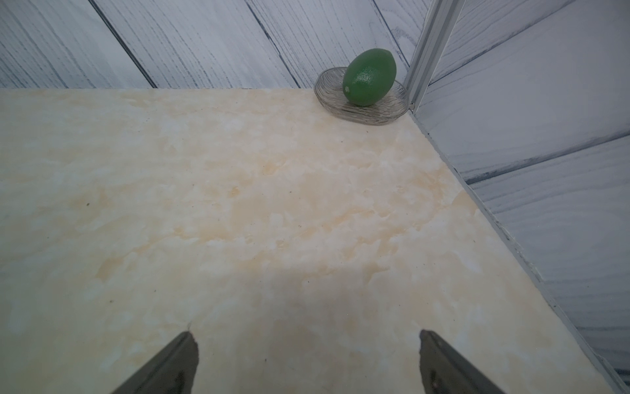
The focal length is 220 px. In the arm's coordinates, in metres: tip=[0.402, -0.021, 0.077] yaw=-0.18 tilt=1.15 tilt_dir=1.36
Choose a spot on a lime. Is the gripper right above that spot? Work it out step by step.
Lime: pixel (370, 76)
Going straight down, the gripper lands at: (305, 356)
Offset right in the image ≈ 0.074 m
Offset up in the image ≈ 0.288 m
Image right, in the arm's axes = (cos(yaw), sin(yaw)) = (cos(-0.18), sin(-0.18)) = (0.984, -0.179)
Image up, in the arm's axes = (-sin(yaw), cos(yaw)) = (0.179, 0.984)
Move = offset right · image right + offset up · image up = 0.074 · (0.984, -0.179) + 0.288 · (0.179, 0.984) = (0.124, 0.270) m
New position = tip + move = (0.402, -0.021) + (0.124, 0.270) = (0.526, 0.249) m
Distance to move = √(0.124² + 0.270²) = 0.297 m
Lined up (within 0.02 m)? 0.297 ≥ 0.02, so no
